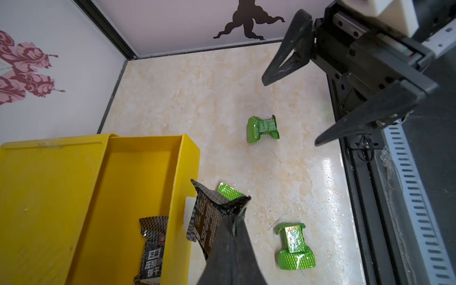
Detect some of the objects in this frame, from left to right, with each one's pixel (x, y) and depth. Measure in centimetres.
1. green candy wrapper: [228, 192]; 36.9 cm
2. green candy wrapper: [256, 126]; 41.5 cm
3. green candy wrapper: [296, 254]; 30.0 cm

